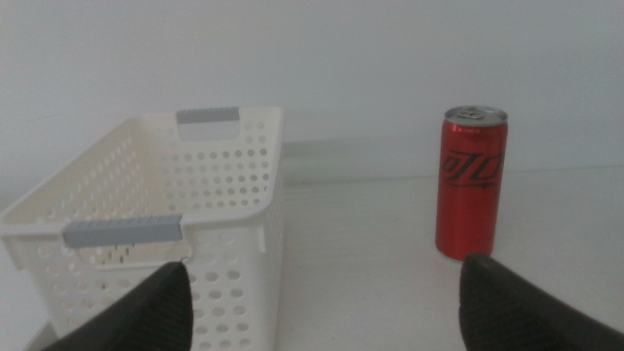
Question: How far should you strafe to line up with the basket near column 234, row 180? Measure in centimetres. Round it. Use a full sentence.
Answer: With respect to the gripper tips, the lateral displacement of the basket near column 234, row 180 is 10 cm to the left.

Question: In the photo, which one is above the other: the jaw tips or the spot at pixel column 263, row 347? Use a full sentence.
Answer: The jaw tips appear above the spot at pixel column 263, row 347 in the photo.

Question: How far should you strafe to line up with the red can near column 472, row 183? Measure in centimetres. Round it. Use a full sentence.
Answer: With respect to the gripper tips, the lateral displacement of the red can near column 472, row 183 is 14 cm to the right.

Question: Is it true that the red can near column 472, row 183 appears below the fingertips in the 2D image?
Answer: No.

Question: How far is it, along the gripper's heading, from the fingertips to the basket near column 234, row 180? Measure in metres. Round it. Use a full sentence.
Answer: The fingertips would draw level with the basket near column 234, row 180 after a forward move of 0.40 m.

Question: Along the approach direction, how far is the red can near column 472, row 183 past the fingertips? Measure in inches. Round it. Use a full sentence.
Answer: Measured along the approach axis, the fingertips are short of the red can near column 472, row 183 by 10 in.

